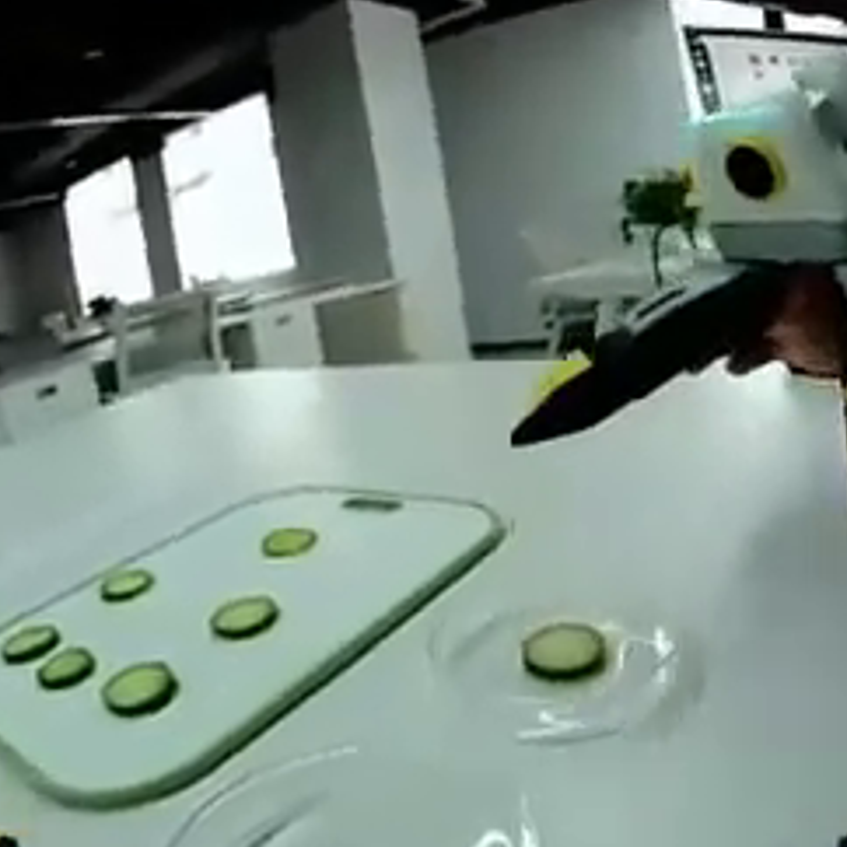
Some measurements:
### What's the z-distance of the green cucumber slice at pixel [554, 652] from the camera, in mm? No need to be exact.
281mm

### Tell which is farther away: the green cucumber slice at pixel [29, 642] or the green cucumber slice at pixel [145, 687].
the green cucumber slice at pixel [29, 642]

